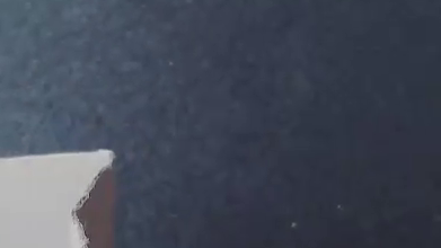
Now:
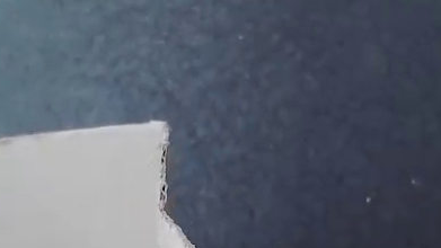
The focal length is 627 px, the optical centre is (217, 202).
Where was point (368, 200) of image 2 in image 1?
[293, 225]
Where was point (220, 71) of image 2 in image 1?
[150, 97]
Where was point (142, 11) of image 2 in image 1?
[77, 37]
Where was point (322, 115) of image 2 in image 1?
[248, 142]
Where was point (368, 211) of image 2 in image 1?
[293, 236]
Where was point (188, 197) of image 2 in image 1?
[117, 222]
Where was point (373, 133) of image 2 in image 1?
[300, 160]
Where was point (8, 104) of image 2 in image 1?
out of view
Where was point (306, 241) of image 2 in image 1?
out of view
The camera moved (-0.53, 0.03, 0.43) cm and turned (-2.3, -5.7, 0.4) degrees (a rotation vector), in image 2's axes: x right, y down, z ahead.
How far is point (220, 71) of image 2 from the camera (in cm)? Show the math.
Match in image 1: (150, 97)
Lens distortion: small
Without the rotation = (150, 97) rotated by (2.3, 5.7, -0.4) degrees = (212, 72)
Parallax in x = 212 - 220 = -8 px, too small to triangulate
Depth by eye: about 34.4 cm
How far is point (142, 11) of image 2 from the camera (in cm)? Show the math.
Match in image 1: (77, 37)
Lens distortion: too large to triangulate
Depth by eye: about 38.8 cm
